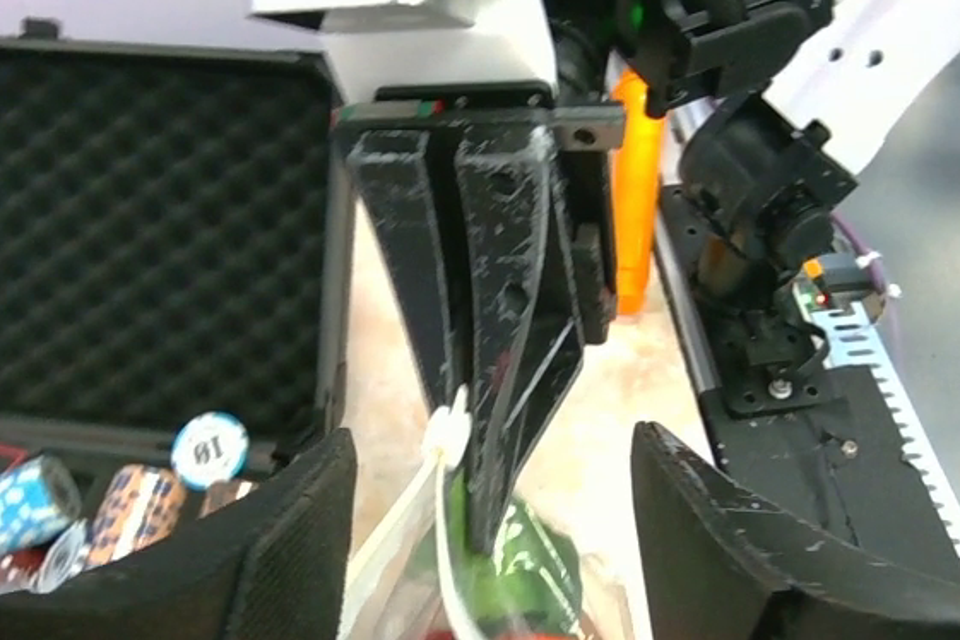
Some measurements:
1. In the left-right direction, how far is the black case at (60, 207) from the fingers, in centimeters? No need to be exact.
25 left
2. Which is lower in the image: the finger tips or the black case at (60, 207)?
the finger tips
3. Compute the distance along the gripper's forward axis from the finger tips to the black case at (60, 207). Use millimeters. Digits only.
246
